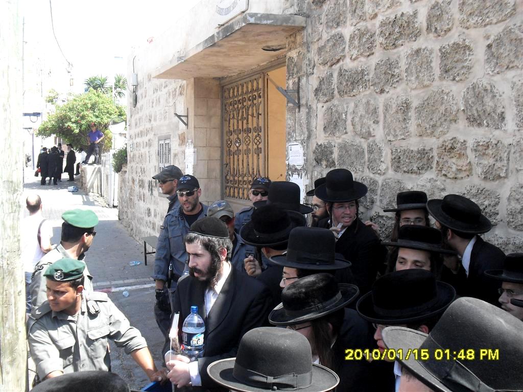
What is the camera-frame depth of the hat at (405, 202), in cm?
332.0
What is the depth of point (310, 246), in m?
2.372
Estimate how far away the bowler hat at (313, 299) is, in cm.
216.2
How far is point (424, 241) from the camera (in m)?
2.372
